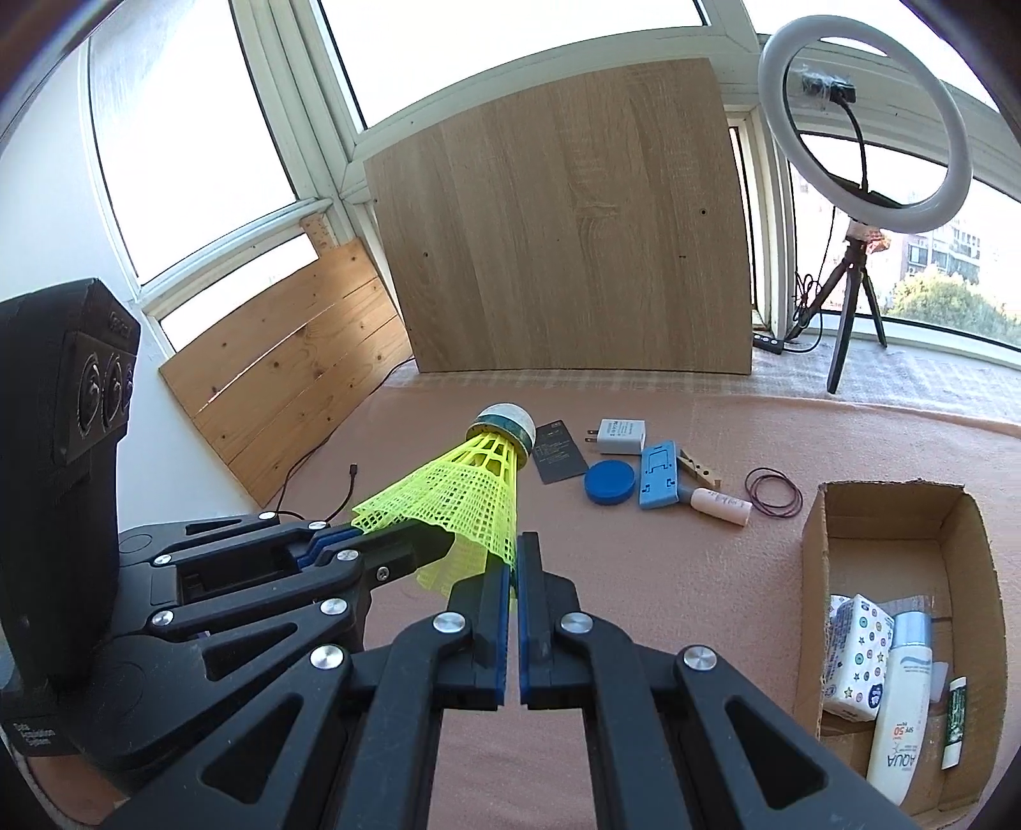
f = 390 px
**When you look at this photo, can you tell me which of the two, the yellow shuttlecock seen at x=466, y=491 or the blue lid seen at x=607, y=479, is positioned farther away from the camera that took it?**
blue lid

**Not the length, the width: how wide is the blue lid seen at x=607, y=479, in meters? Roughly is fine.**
0.05

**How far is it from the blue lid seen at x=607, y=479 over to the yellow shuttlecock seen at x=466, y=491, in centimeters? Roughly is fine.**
27

